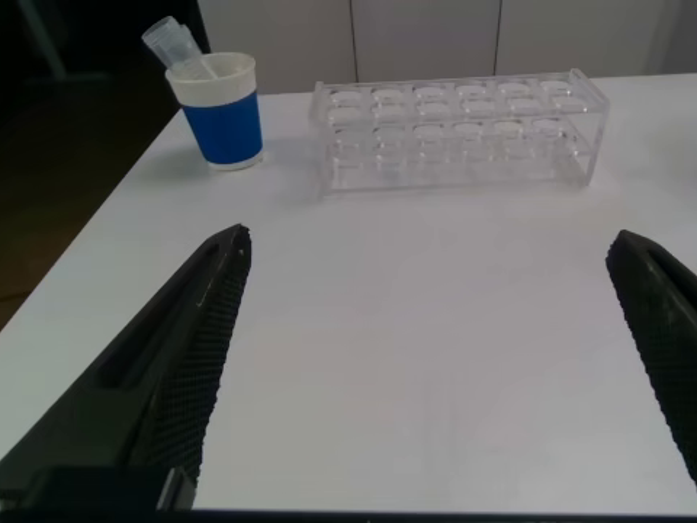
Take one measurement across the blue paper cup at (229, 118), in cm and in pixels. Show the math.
Actual span ≈ 10.7 cm
Endpoints: (205, 56), (248, 165)
Apparent span = √((248 − 205)² + (165 − 56)²) = 117 px
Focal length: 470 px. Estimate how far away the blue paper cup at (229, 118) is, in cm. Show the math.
Distance from the camera = focal length × actual span / apparent span = 470 × 10.7 / 117 = 43.0 cm
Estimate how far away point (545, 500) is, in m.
0.213
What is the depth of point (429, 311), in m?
0.305
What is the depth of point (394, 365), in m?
0.275
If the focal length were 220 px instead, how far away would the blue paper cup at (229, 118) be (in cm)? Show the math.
Distance from the camera = focal length × actual span / apparent span = 220 × 10.7 / 117 = 20.1 cm
